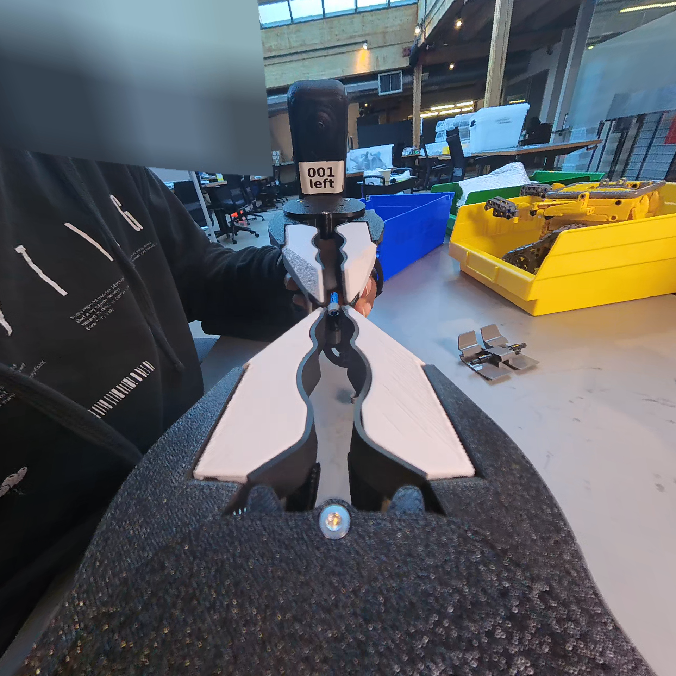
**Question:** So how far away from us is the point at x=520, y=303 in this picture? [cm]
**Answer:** 35.8 centimeters, roughly.

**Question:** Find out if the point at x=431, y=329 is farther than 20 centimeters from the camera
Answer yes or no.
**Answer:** Yes.

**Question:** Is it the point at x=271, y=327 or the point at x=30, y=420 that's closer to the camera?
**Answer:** It looks like the point at x=30, y=420 is nearer.

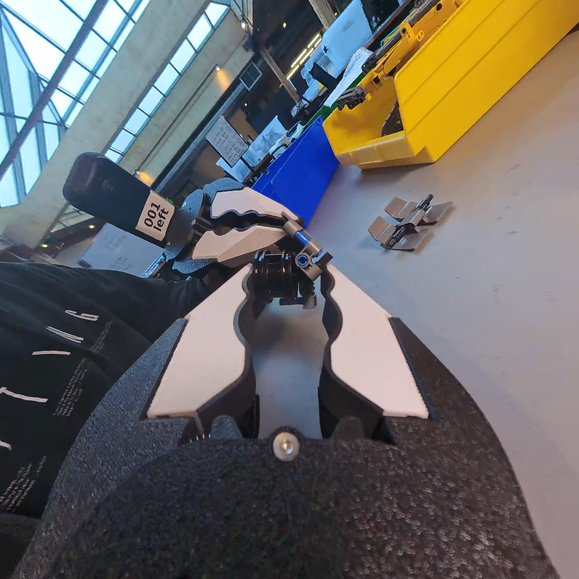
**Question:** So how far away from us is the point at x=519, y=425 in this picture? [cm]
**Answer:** 10.3 centimeters, roughly.

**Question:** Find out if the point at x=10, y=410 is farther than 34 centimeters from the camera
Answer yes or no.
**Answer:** No.

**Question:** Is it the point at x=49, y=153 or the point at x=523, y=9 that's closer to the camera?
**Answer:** It looks like the point at x=523, y=9 is nearer.

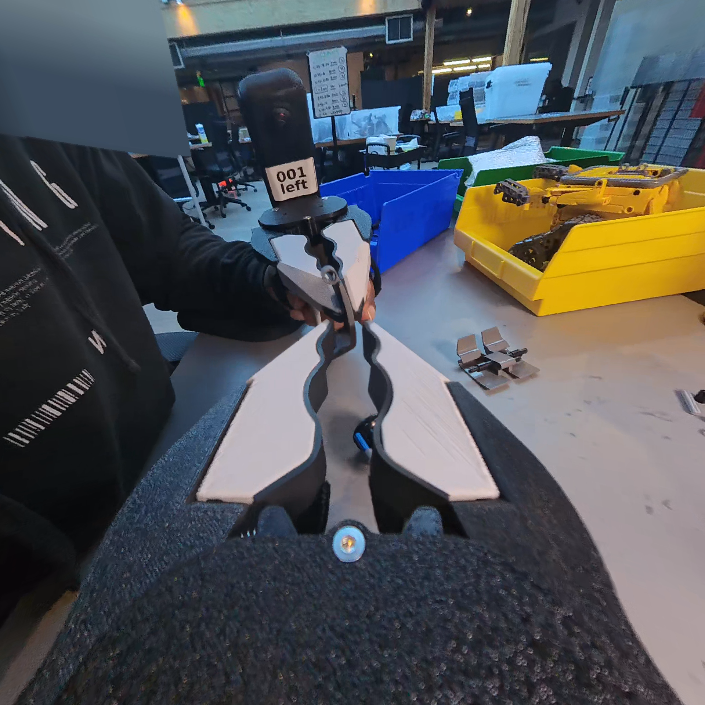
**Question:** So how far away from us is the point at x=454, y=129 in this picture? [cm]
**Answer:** 406.9 centimeters, roughly.

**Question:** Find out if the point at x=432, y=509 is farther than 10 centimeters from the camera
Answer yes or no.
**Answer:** No.

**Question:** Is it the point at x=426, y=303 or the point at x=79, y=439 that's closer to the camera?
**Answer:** It looks like the point at x=79, y=439 is nearer.

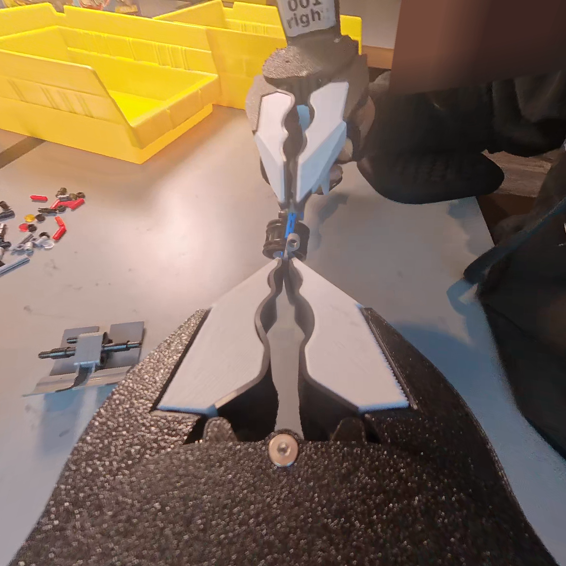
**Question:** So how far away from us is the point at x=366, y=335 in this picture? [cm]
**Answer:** 8.4 centimeters, roughly.

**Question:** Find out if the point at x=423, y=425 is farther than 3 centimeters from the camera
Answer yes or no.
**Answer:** Yes.

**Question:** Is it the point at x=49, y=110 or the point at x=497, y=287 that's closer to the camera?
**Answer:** It looks like the point at x=497, y=287 is nearer.

